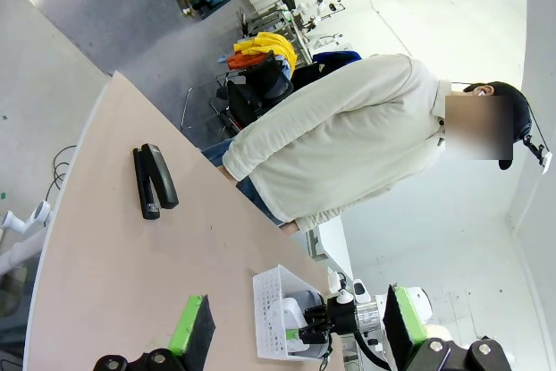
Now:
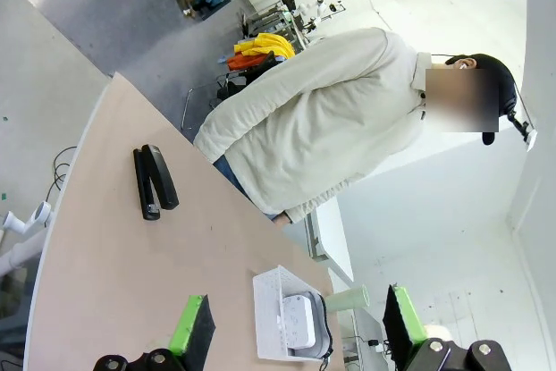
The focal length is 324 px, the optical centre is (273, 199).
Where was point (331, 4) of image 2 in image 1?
[330, 4]
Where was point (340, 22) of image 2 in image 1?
[339, 22]
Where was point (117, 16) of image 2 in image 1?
[117, 15]
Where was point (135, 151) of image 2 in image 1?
[135, 150]
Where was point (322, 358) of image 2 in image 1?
[321, 357]
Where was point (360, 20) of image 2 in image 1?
[360, 19]
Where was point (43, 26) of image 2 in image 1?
[43, 25]
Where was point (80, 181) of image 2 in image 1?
[79, 180]
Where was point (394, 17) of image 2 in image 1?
[394, 16]
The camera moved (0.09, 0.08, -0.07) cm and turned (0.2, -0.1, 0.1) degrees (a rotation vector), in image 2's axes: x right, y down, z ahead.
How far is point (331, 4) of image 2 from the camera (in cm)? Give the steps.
In image 1: (330, 4)
Lens distortion: too large to triangulate
Depth: about 372.9 cm
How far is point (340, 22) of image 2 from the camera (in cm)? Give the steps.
In image 1: (339, 22)
Lens distortion: too large to triangulate
Depth: about 394.3 cm
